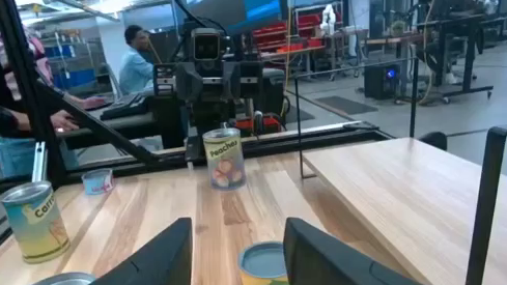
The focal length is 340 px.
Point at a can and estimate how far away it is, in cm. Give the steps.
Position in the image: (29, 200)
Edges: (23, 184), (48, 259)
Apparent size = sqrt((48 - 23)^2 + (259 - 184)^2) = 79 px
True size ≈ 11.3 cm
Depth = focal length * true size / apparent size = 340 * 11.3 / 79 = 48.6 cm
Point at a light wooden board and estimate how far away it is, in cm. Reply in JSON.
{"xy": [404, 184], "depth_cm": 42.5}
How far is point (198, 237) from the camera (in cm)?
47.5
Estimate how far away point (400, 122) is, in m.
2.883
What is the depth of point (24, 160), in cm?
83.9
